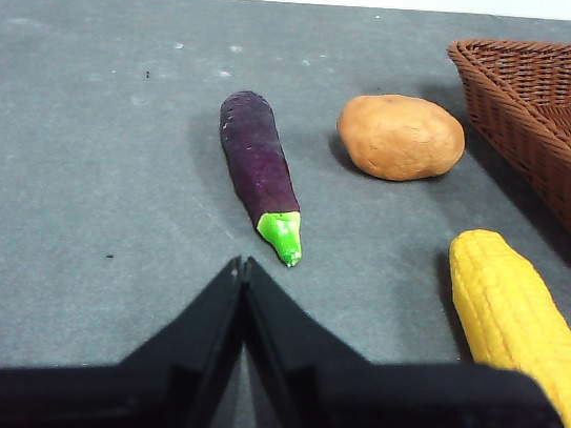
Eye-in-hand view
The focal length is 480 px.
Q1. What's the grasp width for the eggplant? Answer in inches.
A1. 1.5 inches

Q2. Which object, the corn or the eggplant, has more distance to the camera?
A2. The eggplant

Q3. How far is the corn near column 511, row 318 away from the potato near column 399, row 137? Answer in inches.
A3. 5.8 inches

